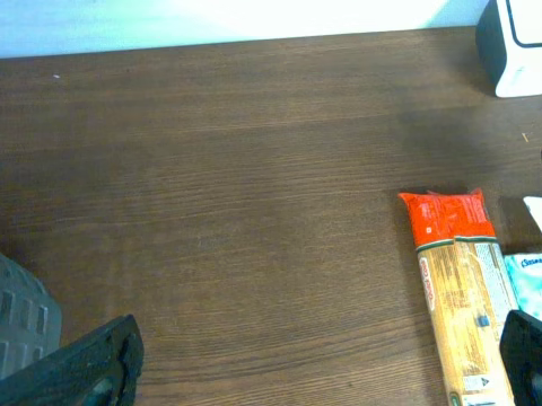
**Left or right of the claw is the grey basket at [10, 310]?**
left

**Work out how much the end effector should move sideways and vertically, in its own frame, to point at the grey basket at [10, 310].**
left: 0.216 m, then down: 0.105 m

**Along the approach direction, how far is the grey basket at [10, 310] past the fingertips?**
0.121 m

